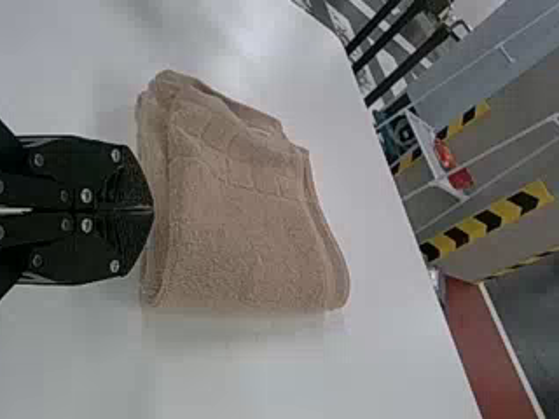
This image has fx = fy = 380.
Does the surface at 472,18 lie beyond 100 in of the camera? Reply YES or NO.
YES

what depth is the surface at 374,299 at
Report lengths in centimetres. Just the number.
43.2

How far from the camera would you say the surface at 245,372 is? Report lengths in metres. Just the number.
0.284

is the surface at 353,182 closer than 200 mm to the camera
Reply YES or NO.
NO

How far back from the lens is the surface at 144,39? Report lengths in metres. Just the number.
0.419

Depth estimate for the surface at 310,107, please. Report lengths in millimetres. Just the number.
595

